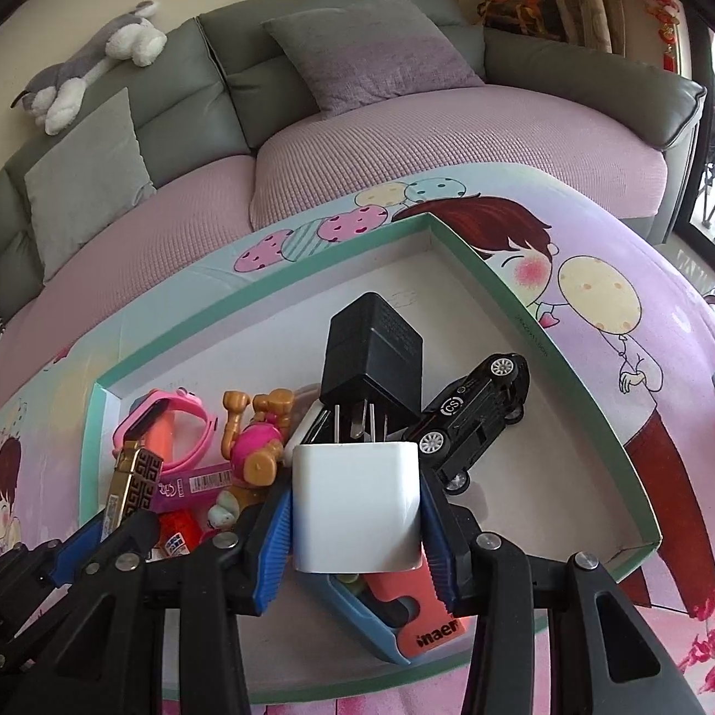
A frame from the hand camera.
**Question:** How much is the width of the white charger located at 353,493 (millimeters)? Return JSON.
**Answer:** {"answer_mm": 40}

**Question:** Using depth, how far is the pink watch located at 155,403 from the white charger located at 353,493 (millimeters)? Return JSON.
**Answer:** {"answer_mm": 141}

